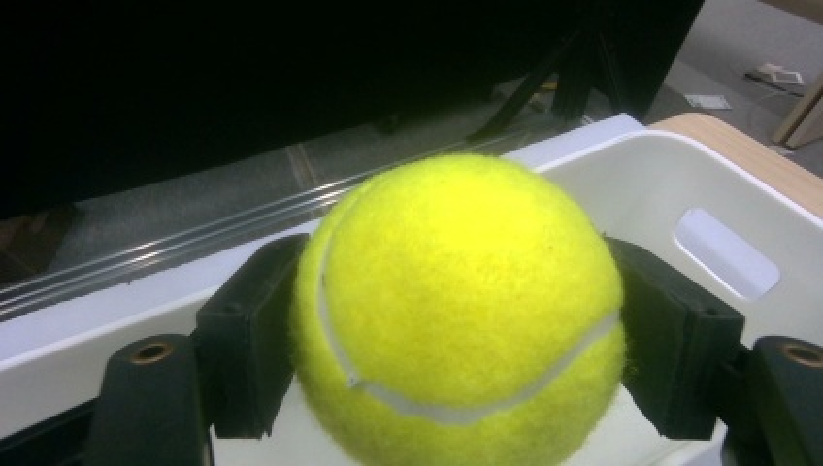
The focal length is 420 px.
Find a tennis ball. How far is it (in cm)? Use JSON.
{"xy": [459, 344], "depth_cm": 6.8}
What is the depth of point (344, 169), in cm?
126.7
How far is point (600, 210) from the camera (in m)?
0.195
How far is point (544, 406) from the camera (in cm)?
7.1
